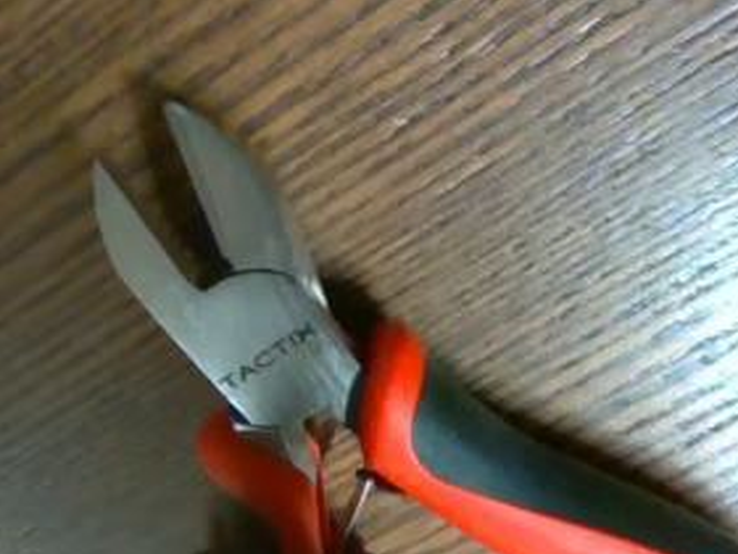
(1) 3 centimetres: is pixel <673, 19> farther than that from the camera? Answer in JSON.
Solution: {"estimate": true}
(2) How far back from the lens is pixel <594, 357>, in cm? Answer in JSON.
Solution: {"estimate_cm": 9.1}
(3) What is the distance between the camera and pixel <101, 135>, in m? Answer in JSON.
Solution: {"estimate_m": 0.080}
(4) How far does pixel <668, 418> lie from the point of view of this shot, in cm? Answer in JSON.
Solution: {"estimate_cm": 9.4}
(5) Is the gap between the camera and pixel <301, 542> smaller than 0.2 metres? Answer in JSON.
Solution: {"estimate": true}
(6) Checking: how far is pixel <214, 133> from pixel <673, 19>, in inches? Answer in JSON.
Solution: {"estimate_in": 1.7}
